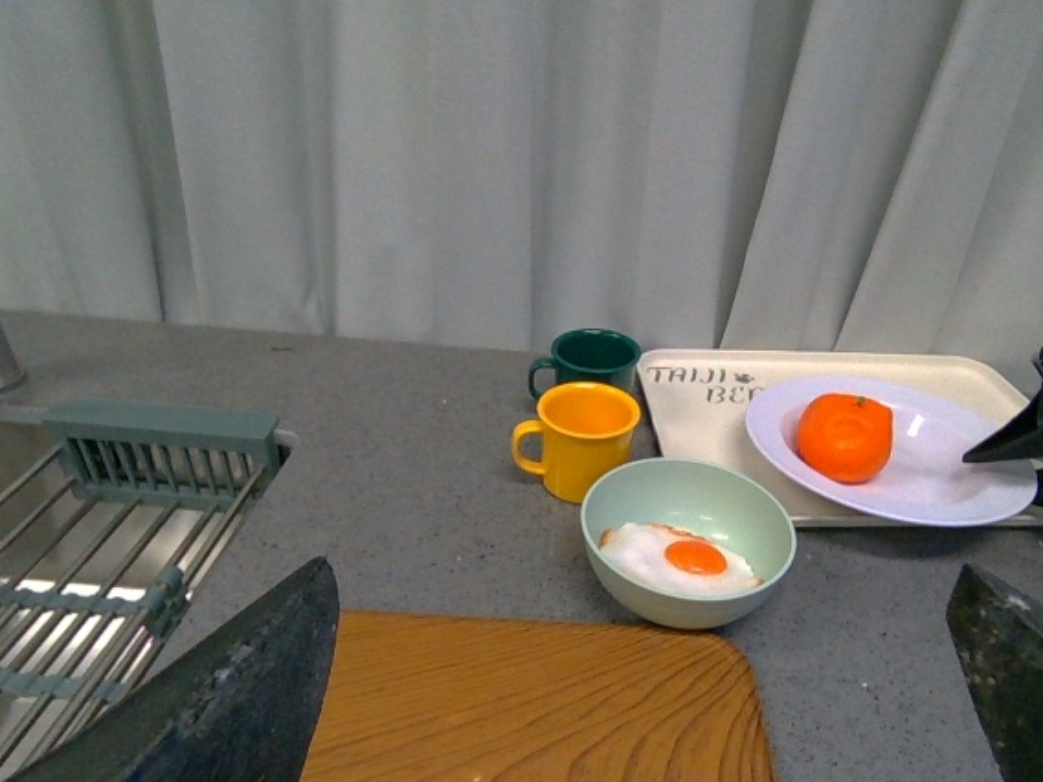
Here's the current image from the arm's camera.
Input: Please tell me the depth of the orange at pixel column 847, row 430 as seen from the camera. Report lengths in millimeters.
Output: 565
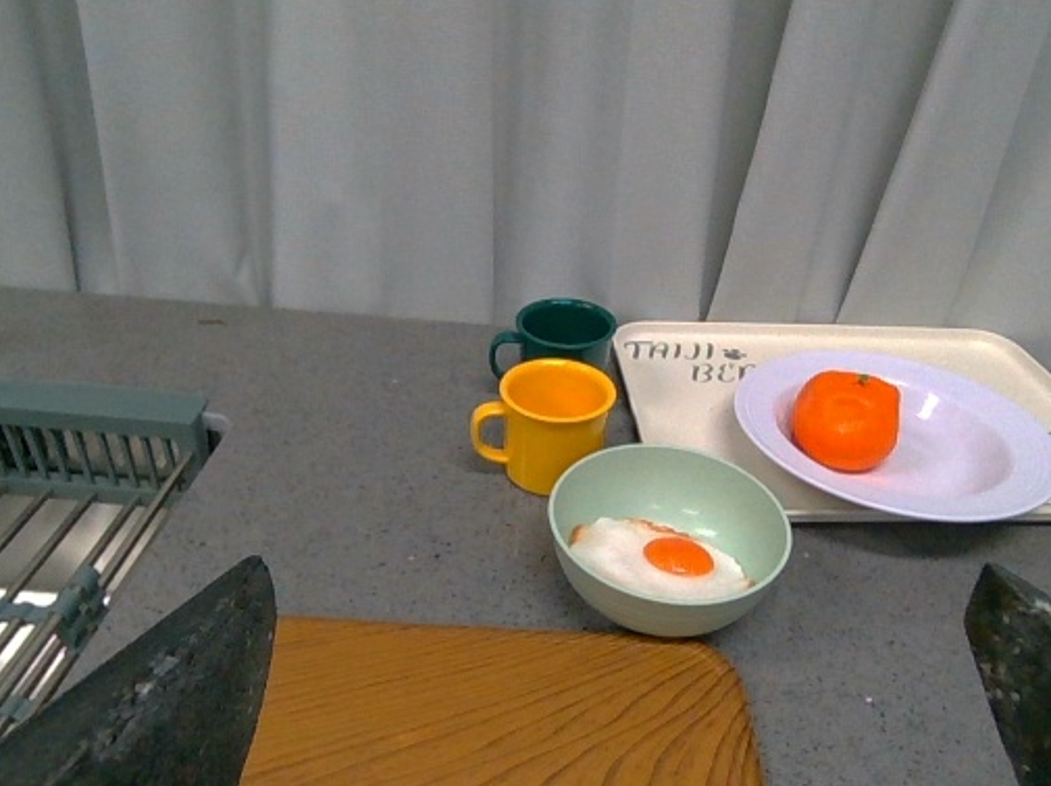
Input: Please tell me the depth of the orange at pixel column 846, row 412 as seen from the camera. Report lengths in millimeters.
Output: 567
